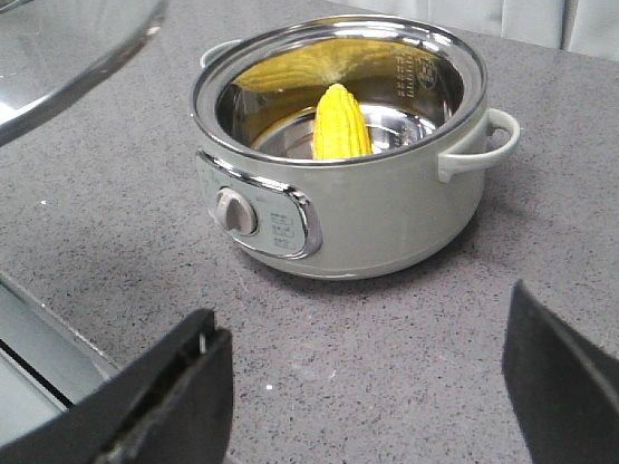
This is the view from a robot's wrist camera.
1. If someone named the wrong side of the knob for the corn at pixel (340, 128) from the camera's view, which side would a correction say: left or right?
right
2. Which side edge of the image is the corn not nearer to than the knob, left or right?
left
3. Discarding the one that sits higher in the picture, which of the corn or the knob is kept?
the knob
